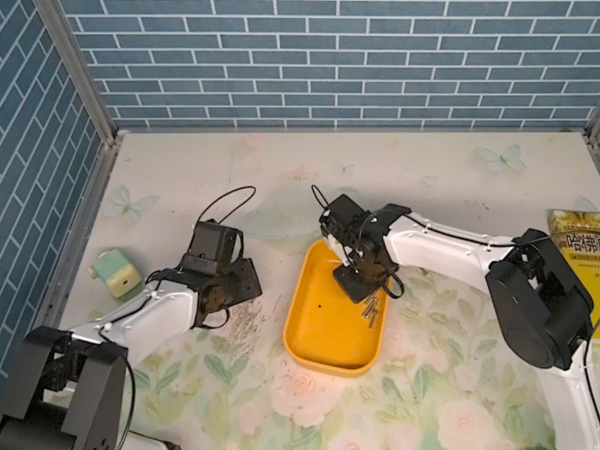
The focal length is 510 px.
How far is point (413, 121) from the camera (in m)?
1.263
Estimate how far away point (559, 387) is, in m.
0.589
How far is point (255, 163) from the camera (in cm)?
116.6
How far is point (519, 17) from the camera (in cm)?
103.9
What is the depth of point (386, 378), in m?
0.866
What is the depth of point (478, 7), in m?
1.022
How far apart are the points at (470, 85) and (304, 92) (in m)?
0.381
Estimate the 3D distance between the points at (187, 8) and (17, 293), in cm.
61.8
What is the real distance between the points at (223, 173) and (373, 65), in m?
0.413
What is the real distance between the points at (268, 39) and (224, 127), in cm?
29.1
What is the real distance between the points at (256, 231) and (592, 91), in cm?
83.0
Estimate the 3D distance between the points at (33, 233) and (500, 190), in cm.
95.5
